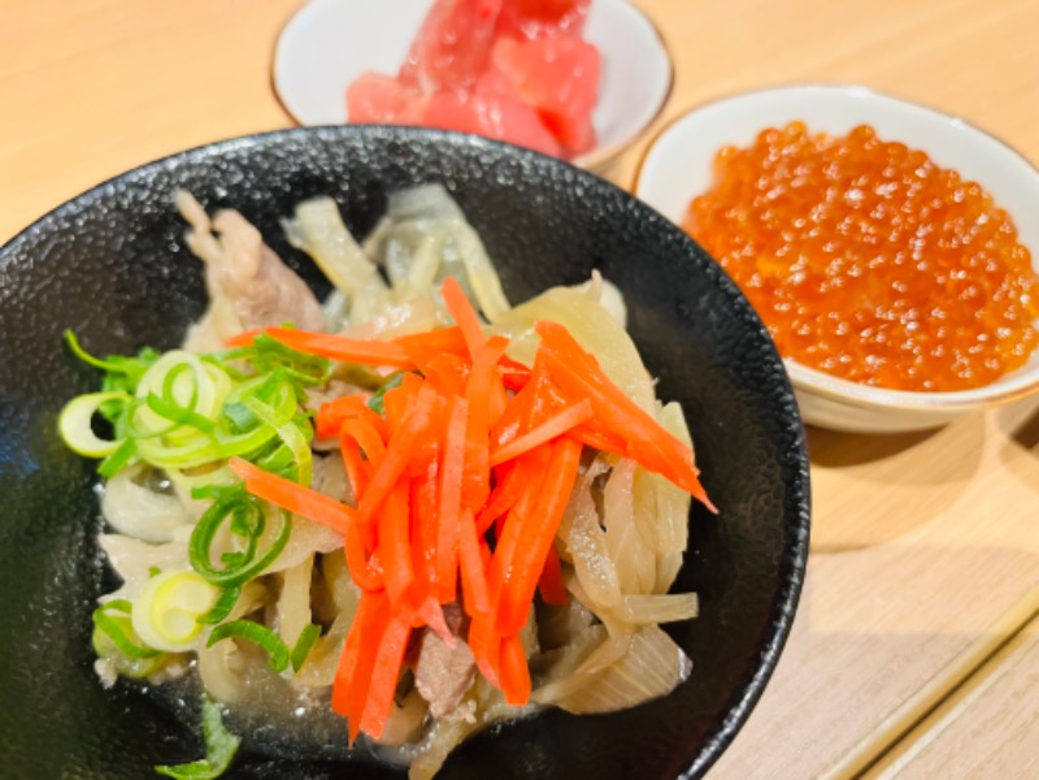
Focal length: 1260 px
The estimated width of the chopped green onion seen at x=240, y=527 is 13 mm.
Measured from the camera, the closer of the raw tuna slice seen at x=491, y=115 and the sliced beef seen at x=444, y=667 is the sliced beef.
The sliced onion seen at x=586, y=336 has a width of 15 mm.
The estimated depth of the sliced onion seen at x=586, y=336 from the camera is 210 mm.
